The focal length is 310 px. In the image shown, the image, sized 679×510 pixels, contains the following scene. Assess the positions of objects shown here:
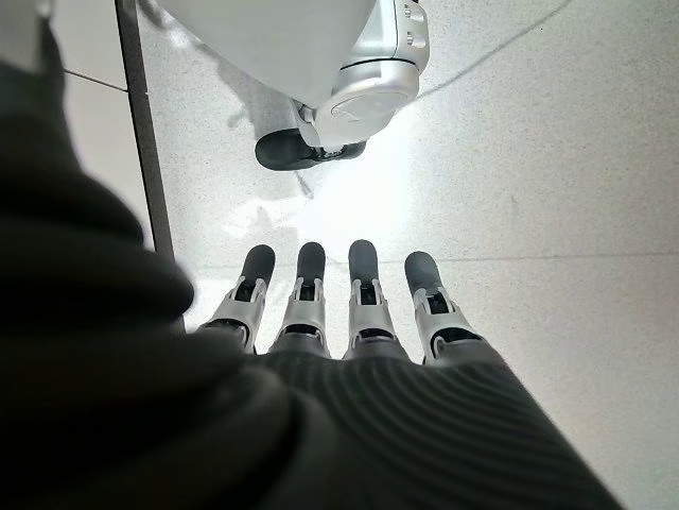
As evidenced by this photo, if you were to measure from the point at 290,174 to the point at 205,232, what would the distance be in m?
0.190

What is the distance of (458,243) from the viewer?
59.2 cm

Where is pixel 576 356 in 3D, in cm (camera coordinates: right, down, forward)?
(53.5, 20.0, 63.2)

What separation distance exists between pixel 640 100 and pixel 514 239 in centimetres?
30.1

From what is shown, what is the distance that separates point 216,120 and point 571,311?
0.753 metres

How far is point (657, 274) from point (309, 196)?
67.3cm

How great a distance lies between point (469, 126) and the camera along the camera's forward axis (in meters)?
0.542

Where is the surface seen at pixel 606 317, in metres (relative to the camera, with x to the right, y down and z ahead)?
(0.575, 0.116, 0.607)

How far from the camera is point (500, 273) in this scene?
600 millimetres

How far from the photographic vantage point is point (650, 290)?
588 millimetres

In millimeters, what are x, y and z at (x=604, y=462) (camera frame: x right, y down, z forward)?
(668, 468, 696)

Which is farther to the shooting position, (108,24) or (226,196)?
(226,196)

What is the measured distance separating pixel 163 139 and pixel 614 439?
111.7cm

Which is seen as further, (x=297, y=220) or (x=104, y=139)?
(x=297, y=220)

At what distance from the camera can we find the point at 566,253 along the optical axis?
58.4 centimetres

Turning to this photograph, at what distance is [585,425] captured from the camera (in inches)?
26.46

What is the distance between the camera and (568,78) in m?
0.514

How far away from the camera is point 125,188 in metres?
0.438

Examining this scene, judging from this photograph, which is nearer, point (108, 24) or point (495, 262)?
point (108, 24)

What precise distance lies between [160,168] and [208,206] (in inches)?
4.02

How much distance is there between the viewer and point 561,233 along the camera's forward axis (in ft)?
1.891
